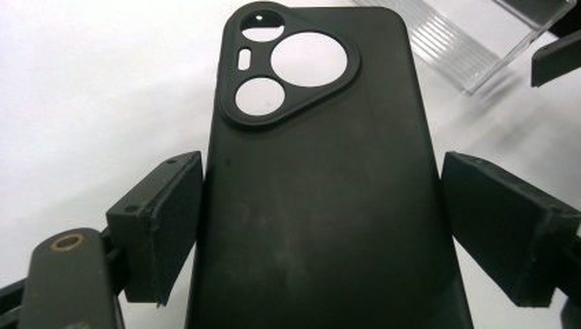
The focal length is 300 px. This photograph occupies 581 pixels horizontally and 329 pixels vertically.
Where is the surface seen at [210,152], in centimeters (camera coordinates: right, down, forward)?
(-2.6, -0.4, 9.6)

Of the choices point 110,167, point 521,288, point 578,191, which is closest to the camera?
point 521,288

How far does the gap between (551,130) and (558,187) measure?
67mm

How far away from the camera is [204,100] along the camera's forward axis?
20.5cm

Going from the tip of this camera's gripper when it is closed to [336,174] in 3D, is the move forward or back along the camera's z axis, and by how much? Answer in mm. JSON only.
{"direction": "back", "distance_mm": 21}

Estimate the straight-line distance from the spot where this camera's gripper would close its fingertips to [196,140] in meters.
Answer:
0.104

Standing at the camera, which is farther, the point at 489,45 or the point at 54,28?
the point at 489,45

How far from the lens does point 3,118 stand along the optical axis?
6.55 inches

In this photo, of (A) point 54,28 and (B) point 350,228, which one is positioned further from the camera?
(A) point 54,28

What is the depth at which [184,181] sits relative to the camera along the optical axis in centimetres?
8.0

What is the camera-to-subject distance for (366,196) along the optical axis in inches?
3.45

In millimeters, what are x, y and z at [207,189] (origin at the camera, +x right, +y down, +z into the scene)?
(-26, 8, 92)

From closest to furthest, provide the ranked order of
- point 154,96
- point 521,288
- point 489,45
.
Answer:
point 521,288, point 154,96, point 489,45

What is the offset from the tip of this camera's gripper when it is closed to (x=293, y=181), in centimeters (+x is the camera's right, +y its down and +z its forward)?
(-0.9, 0.3, -2.2)

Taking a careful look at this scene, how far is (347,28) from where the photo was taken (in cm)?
11.4

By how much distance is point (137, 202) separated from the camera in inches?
2.61

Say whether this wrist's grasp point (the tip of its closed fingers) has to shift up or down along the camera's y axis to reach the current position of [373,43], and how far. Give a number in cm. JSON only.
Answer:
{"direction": "up", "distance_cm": 4.7}

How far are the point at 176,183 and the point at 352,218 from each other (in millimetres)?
49

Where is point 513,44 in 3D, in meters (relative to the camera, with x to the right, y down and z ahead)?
(0.257, -0.139, 0.341)

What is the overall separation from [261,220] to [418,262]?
0.045 meters

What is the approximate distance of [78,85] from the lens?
0.617ft

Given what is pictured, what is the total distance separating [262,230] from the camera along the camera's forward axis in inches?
3.34

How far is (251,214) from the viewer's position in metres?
0.087

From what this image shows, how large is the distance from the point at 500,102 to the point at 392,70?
0.798 feet

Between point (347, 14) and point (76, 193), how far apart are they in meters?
0.159

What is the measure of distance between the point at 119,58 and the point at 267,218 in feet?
0.616
